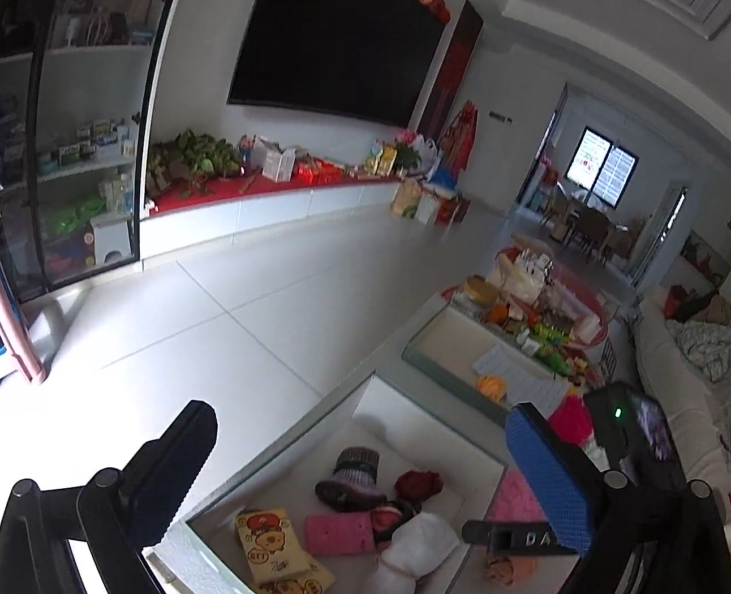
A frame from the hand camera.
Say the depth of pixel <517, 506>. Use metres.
0.36
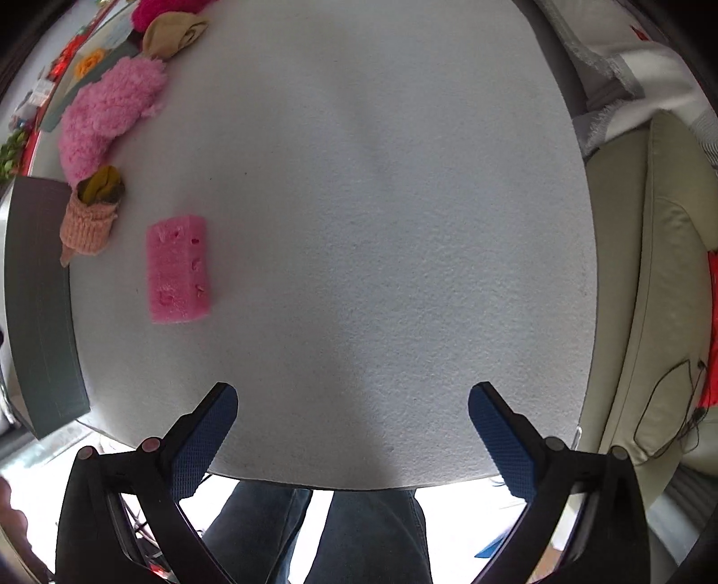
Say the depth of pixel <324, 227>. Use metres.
0.16
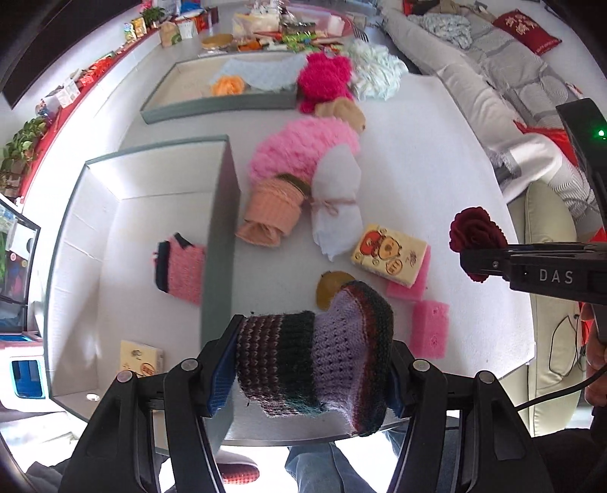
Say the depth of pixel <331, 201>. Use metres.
0.23
